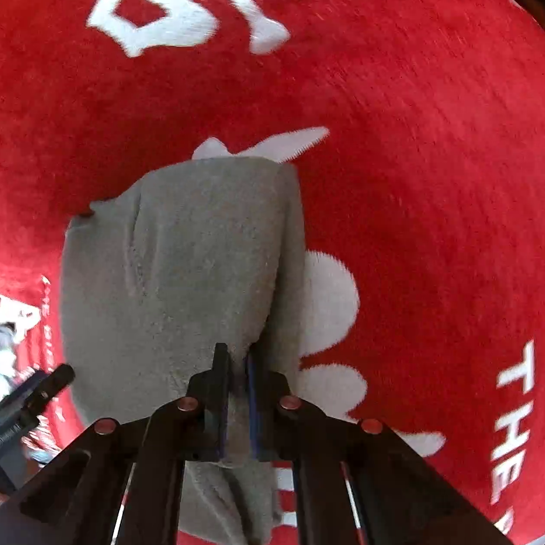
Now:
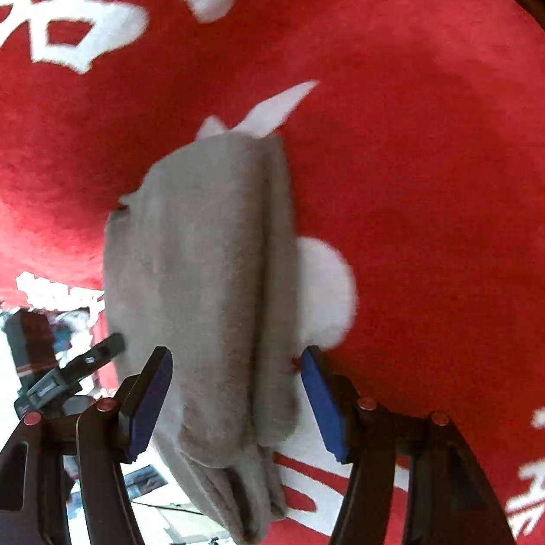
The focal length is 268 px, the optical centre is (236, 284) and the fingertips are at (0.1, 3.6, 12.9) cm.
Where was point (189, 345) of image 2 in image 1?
[201, 344]
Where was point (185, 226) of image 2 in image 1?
[197, 231]
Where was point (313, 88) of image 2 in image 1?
[325, 133]
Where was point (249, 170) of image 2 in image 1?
[277, 189]
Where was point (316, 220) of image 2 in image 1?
[324, 238]
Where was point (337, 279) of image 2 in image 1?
[341, 287]
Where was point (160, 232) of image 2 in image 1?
[161, 236]
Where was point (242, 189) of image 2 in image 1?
[269, 203]
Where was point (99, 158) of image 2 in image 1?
[94, 155]
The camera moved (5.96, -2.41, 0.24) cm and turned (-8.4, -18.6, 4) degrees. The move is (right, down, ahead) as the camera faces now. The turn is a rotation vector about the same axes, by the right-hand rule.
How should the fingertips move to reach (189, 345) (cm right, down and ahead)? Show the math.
Match in image 1: (201, 344)
Lens distortion: small
Corrected for the turn = (201, 344) rotated by (8.4, 18.6, -4) degrees = (292, 303)
Shift in x = 292 - 189 = 103 px
Pixels from centre = 292 - 236 = 56 px
Depth = (focal length · move right - pixels from centre · move ahead) / shift = (268 · 5.96 - 56 · 0.24) / 103 = (1597.28 - 13.44) / 103 = 1583.84 / 103 = 15.4 cm
Right of the camera = (x - centre x) · depth / focal length = (189 - 236) · 15.4 / 268 = -2.7 cm
Down from the camera = (y - centre y) · depth / focal length = (345 - 284) · 15.4 / 268 = 3.5 cm
From the fingertips = (right, down, depth) - fingertips = (-2.7, 3.5, 15.4) - (0.1, 3.6, 12.9) = (-2.8, -0.1, 2.5) cm
Is that point where the fingertips would close? no
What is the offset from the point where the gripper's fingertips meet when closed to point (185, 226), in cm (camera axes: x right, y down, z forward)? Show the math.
Match in image 1: (197, 231)
Lens distortion: small
Corrected for the turn = (197, 231) rotated by (8.4, 18.6, -4) degrees = (280, 188)
Shift in x = 280 - 185 = 95 px
Pixels from centre = 280 - 236 = 44 px
Depth = (focal length · move right - pixels from centre · move ahead) / shift = (268 · 5.96 - 44 · 0.24) / 95 = (1597.28 - 10.56) / 95 = 1586.72 / 95 = 16.7 cm
Right of the camera = (x - centre x) · depth / focal length = (185 - 236) · 16.7 / 268 = -3.2 cm
Down from the camera = (y - centre y) · depth / focal length = (226 - 284) · 16.7 / 268 = -3.6 cm
From the fingertips = (right, down, depth) - fingertips = (-3.2, -3.6, 16.7) - (0.1, 3.6, 12.9) = (-3.3, -7.2, 3.8) cm
Is that point where the fingertips would close? no
